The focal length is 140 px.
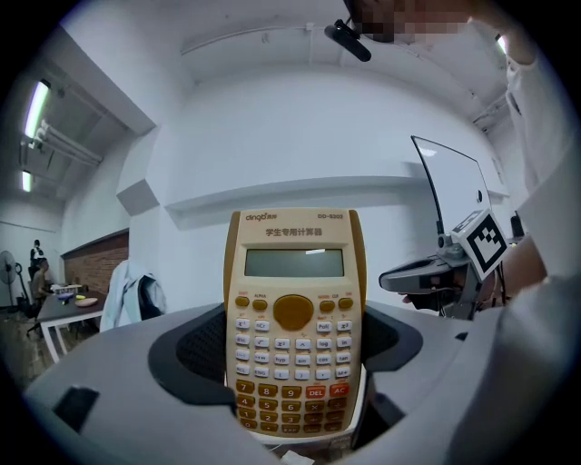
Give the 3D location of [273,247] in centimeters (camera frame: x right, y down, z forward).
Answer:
(-1.2, 1.1, 9.7)

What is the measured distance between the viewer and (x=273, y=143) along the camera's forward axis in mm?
773

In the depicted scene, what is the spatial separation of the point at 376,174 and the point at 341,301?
91.9 cm

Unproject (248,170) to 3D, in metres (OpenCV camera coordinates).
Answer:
(-0.249, -0.364, 0.750)

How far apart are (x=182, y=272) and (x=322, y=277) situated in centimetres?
113.7

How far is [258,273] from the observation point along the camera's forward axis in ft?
0.307

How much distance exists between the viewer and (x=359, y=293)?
0.080 metres

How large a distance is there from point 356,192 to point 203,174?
1.030 metres

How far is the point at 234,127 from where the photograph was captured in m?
0.805

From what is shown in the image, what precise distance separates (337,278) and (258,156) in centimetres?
86.5

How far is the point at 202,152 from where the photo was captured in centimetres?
78.2

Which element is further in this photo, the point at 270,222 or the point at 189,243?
the point at 189,243

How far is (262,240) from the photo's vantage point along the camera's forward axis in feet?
0.325

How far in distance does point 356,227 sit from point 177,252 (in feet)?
3.757

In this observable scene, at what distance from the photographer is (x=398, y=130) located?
31.35 inches

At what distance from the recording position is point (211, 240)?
864 millimetres

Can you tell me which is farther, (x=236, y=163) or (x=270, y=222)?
(x=236, y=163)

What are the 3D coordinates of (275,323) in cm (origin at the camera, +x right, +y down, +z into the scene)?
(-1.0, 6.0, 8.0)

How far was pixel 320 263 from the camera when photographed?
9.2 cm

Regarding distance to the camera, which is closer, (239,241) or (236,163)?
(239,241)

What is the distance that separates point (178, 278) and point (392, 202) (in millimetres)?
1661
